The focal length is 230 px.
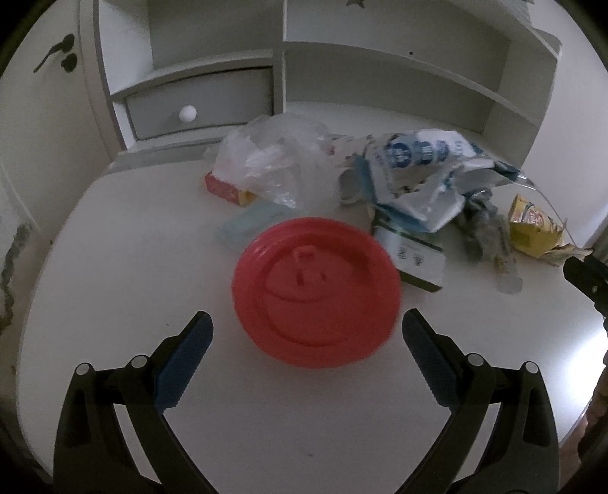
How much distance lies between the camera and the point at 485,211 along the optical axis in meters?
0.19

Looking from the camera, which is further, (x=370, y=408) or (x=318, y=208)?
(x=318, y=208)

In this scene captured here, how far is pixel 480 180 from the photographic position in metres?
0.16

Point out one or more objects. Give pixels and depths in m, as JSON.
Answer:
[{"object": "small red-and-yellow box", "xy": [224, 188], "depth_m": 0.207}, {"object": "red lid", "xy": [317, 291], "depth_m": 0.158}, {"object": "green-and-white packet", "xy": [416, 255], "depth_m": 0.170}]

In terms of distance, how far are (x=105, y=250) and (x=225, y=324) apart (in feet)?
0.52

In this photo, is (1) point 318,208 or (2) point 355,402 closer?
(2) point 355,402

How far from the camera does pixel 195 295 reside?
16.2 cm

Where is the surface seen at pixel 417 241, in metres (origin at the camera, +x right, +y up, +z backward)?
(0.090, 0.013, -0.174)

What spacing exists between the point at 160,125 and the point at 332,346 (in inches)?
14.66

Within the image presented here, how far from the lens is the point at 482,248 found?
175mm

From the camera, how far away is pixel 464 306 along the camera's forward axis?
0.17 meters

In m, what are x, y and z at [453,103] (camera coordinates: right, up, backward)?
(0.321, 0.334, -0.352)

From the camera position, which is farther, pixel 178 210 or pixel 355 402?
pixel 178 210

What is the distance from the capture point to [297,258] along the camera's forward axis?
170 millimetres

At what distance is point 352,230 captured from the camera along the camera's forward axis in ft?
0.54

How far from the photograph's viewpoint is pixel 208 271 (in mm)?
173

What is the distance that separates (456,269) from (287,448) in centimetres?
20.1

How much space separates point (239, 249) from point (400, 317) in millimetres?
137
